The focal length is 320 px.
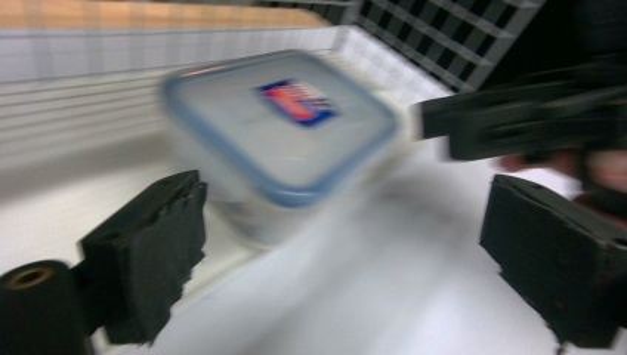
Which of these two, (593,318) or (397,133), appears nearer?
(593,318)

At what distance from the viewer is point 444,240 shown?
23.8 centimetres

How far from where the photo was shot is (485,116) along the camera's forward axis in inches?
5.79

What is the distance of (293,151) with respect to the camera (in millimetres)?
143

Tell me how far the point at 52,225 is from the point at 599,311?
179 millimetres

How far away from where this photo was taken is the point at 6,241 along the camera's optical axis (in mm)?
123

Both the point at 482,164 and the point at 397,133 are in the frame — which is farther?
the point at 482,164

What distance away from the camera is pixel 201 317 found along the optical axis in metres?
0.14

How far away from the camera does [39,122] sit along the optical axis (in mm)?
166

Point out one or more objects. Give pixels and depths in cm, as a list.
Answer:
- box (286,136): 14.8 cm

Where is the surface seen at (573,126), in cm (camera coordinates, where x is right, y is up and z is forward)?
(11.6, 2.3, 14.2)

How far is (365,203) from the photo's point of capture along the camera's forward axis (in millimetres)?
236

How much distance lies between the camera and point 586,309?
0.06m

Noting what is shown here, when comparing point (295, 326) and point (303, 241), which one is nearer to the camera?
point (295, 326)

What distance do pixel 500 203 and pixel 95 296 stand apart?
96mm

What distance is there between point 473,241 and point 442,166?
0.09 metres

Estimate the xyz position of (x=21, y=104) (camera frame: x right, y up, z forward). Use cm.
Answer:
(-15.6, 3.9, 17.0)

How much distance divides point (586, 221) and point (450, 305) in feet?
0.49
